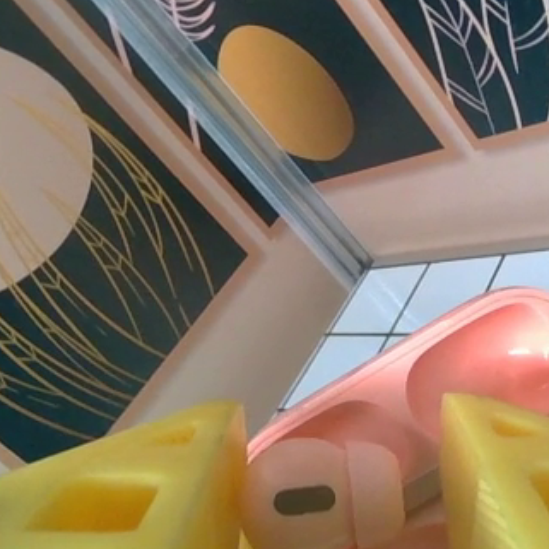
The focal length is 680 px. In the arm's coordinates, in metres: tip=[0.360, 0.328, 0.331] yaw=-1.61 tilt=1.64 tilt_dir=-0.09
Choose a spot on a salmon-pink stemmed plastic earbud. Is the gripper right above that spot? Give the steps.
Salmon-pink stemmed plastic earbud: pixel (305, 498)
Going straight down, the gripper lands at: (347, 436)
Offset right in the picture ≈ -0.006 m
Offset up in the picture ≈ -0.008 m
Picture right, in the arm's axes = (cos(yaw), sin(yaw)) = (cos(-1.61), sin(-1.61)) = (-0.039, -0.999)
Picture up, in the arm's axes = (-sin(yaw), cos(yaw)) = (0.999, -0.039)
Move = offset right × picture right + offset up × picture up = -0.006 × (-0.039, -0.999) + (-0.008) × (0.999, -0.039) = (-0.008, 0.006) m
Goal = tip + move = (0.360, 0.328) + (-0.008, 0.006) = (0.352, 0.334) m
Length of the move = √((-0.008)² + 0.006²) = 0.010 m
Lined up (within 0.02 m)? 0.010 < 0.02, so yes
